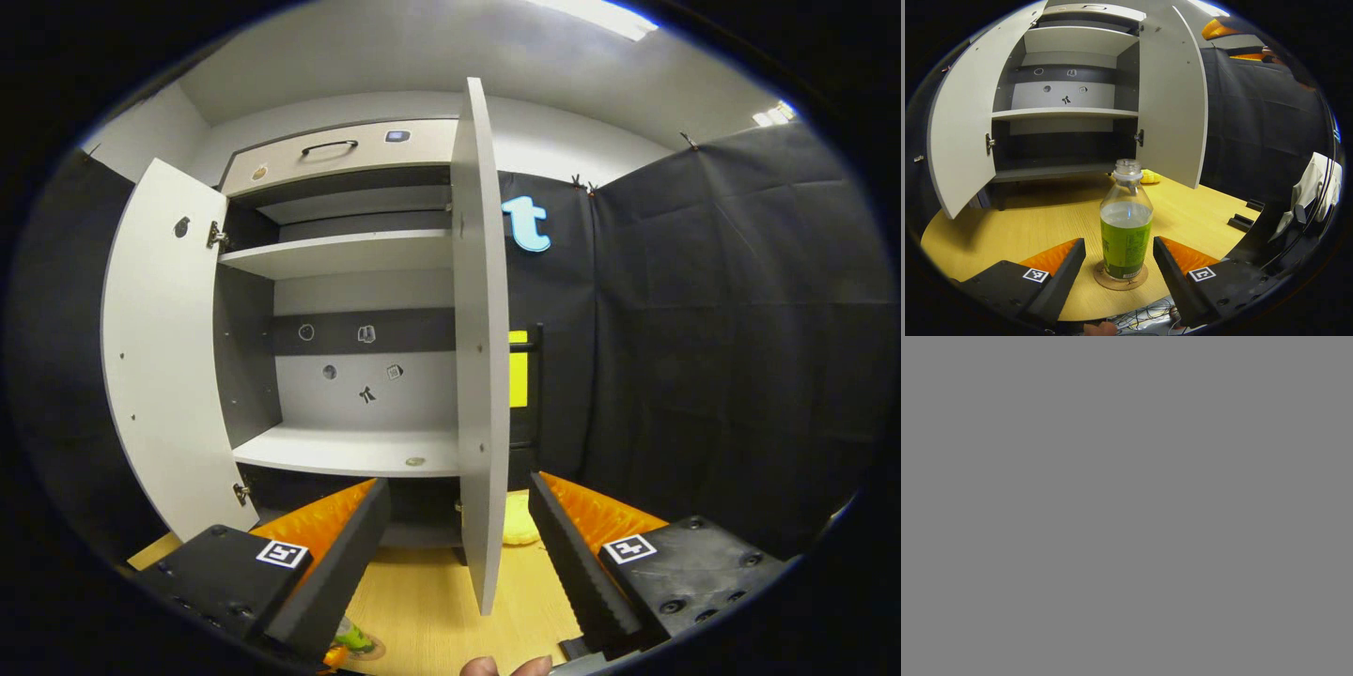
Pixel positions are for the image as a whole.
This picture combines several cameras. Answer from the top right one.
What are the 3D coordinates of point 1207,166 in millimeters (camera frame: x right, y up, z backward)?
(708, 19, -1210)

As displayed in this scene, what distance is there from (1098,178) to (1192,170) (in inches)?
18.87

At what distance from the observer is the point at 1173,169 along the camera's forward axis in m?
0.36

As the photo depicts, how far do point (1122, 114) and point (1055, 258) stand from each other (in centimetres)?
44.2

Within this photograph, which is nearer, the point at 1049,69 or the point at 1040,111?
the point at 1040,111

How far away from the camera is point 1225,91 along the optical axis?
887mm

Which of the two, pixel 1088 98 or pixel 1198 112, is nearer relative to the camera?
pixel 1198 112

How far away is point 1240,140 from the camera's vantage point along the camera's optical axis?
2.950ft

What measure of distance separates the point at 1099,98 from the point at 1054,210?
600 mm

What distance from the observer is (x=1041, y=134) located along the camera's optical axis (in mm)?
539

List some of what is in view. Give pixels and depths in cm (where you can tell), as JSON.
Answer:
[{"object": "bottle", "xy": [1126, 228], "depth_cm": 15.1}, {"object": "cabinet", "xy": [1068, 84], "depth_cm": 55.3}, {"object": "wooden table", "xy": [1030, 223], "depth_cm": 31.4}, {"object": "coaster", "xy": [1121, 285]}]

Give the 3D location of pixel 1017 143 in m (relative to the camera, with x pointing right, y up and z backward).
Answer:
(-0.466, 0.119, -0.495)

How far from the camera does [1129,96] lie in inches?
21.41

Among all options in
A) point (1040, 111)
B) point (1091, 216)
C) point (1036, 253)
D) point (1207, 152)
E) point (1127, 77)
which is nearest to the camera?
point (1036, 253)

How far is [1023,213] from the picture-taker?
0.35 m

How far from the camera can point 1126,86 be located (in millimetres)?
557

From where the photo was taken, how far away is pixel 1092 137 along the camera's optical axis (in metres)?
0.66

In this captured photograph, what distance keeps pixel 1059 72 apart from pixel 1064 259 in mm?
779
